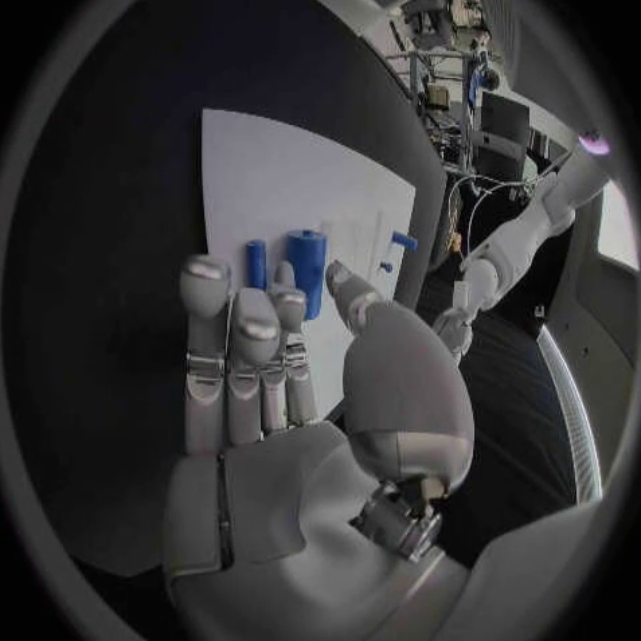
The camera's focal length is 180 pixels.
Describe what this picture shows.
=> A grey robot hand reaches toward blue cylindrical objects on a white sheet or board over a dark surface, with another robotic arm and cluttered equipment in the background.
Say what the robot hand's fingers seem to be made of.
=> grey plastic and metal
Assess if the spot at pixel x=212, y=190 is at a larger distance from the camera than the cylinder at pixel x=307, y=272.
=> no
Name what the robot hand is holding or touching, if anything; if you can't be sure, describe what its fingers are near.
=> unclear; fingers are around a blue cylinder
Check if the spot at pixel x=304, y=265 is closer to camera than the spot at pixel x=351, y=191.
=> yes
what depth is the spot at pixel x=333, y=316 at
=> 24.5 centimeters
